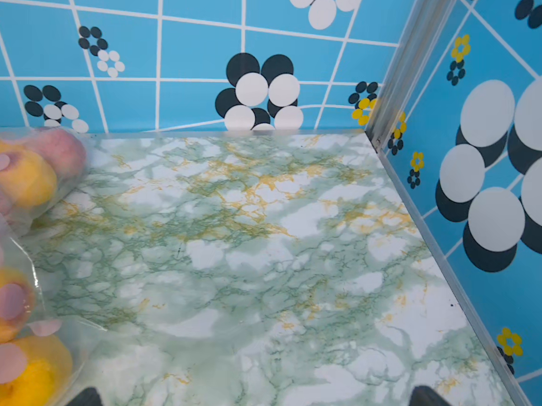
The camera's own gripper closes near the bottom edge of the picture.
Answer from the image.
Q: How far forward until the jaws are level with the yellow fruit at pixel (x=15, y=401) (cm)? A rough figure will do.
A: About 10cm.
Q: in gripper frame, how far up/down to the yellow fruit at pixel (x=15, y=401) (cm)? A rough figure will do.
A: You'd move 13cm down.
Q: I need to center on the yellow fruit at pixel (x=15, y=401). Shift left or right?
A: Should be left.
